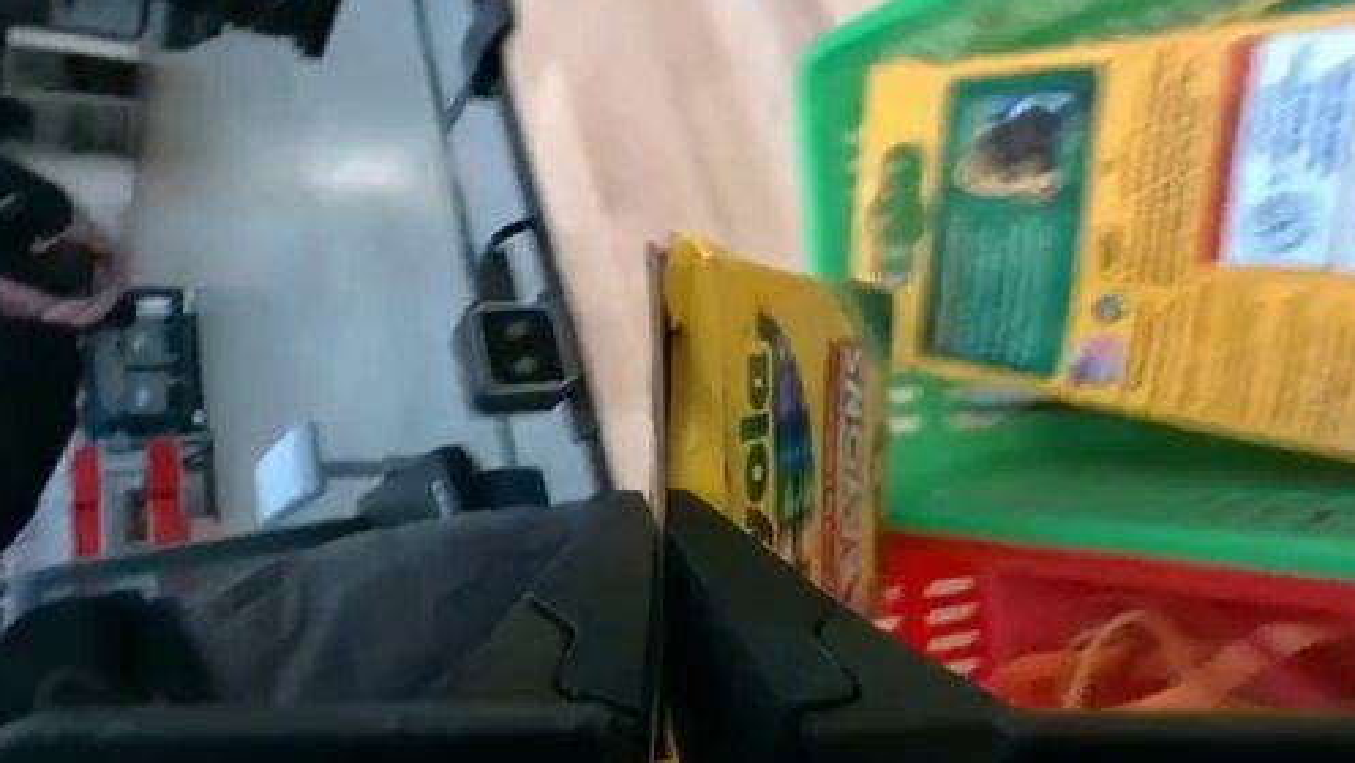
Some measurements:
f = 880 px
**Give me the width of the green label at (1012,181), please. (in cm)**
about 2.8 cm

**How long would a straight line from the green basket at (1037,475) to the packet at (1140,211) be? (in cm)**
about 5.9 cm

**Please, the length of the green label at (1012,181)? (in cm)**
about 5.8 cm

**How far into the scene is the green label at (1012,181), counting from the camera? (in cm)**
about 17.4 cm

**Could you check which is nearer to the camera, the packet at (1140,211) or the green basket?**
the packet

